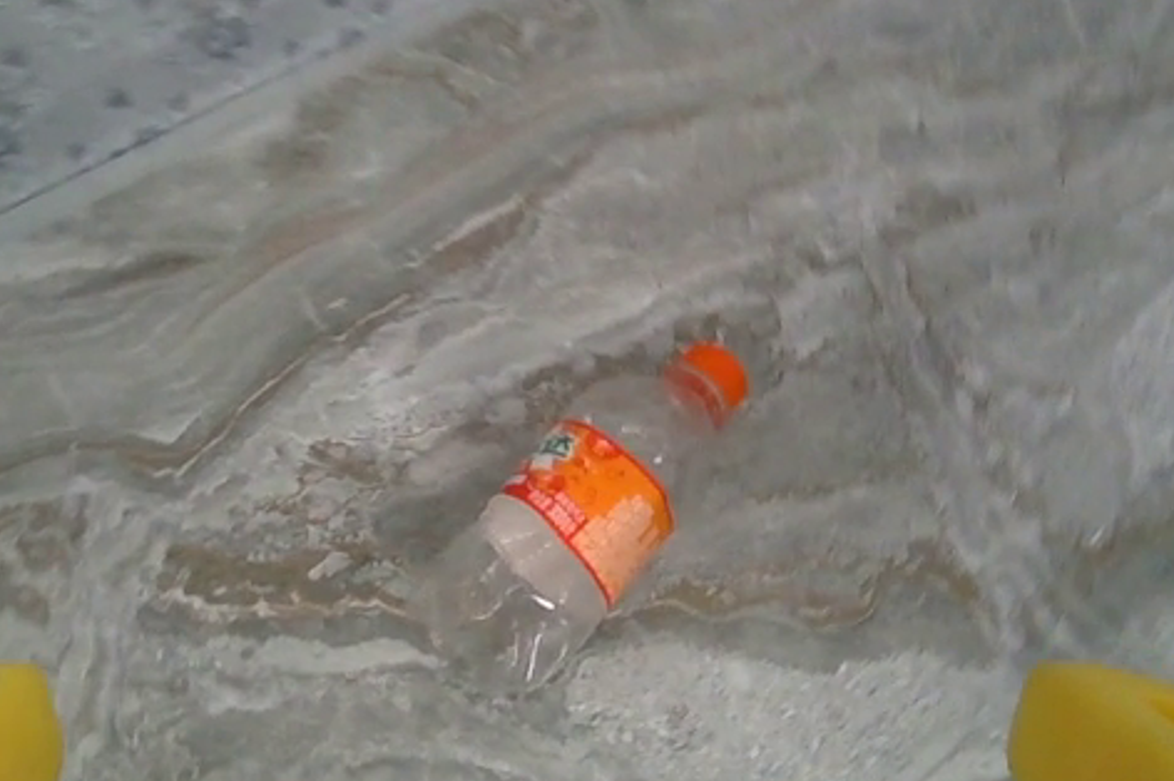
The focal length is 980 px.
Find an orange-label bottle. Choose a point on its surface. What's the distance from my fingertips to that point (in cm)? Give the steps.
Where the fingertips would meet: at (530, 719), depth ≈ 9.3 cm
Orange-label bottle: at (600, 501), depth ≈ 33.2 cm
Forward = object depth − fingertip depth = 33.2 − 9.3 = 23.9 cm
Right of the fingertips ≈ 2.7 cm
Down from the fingertips ≈ 1.6 cm
Distance = √(forward² + right² + down²) = √(23.9² + 2.7² + 1.6²) = 24.1 cm
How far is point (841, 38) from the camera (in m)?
0.50
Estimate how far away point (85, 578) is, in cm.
36.6
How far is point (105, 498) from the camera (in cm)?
38.0
